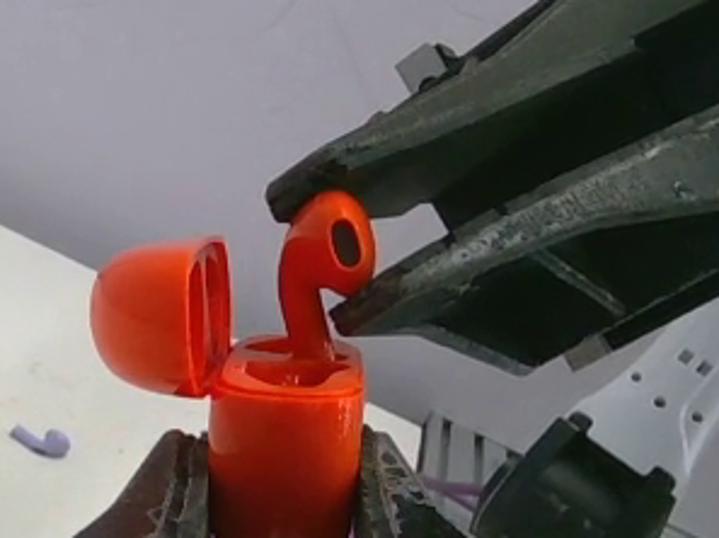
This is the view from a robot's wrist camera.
Judging by the image, how wide do you think the lid at [165, 292] is in millimetres? A rough figure will do.
About 20 millimeters.
how far away is the red charging case at [289, 393] from the camera in this shot
Give it in millimetres. A rough figure will do.
About 119 millimeters.
